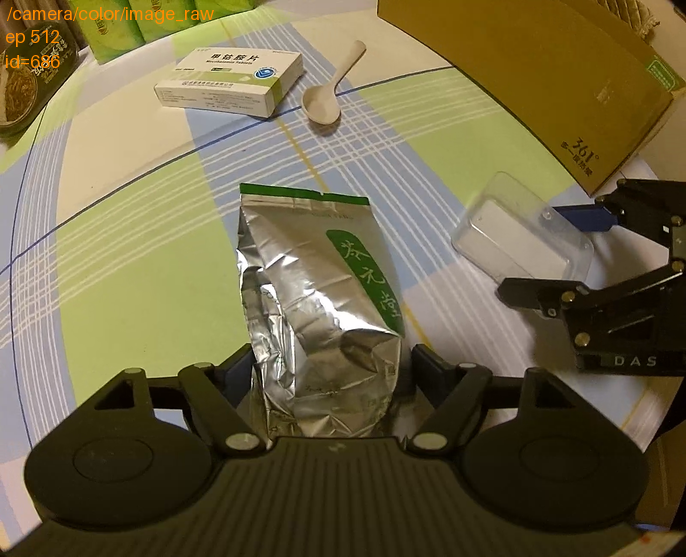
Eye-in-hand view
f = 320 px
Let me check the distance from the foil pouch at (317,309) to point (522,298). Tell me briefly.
Looks like 4.5 in.
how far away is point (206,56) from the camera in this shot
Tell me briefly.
That's 9.1 in.
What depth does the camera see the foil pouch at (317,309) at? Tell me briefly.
About 4.6 in.
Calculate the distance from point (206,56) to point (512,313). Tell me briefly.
approx 12.9 in
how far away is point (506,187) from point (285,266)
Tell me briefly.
They're about 7.0 in apart.
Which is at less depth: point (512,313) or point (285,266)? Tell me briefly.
The closer one is point (285,266).
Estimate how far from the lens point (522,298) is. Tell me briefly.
Looks like 6.0 in.
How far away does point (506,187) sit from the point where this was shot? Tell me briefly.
8.2 in, roughly.
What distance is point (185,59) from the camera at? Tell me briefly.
That's 9.1 in.
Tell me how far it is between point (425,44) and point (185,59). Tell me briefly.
roughly 10.0 in
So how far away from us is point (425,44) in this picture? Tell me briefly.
Point (425,44) sits about 11.0 in away.
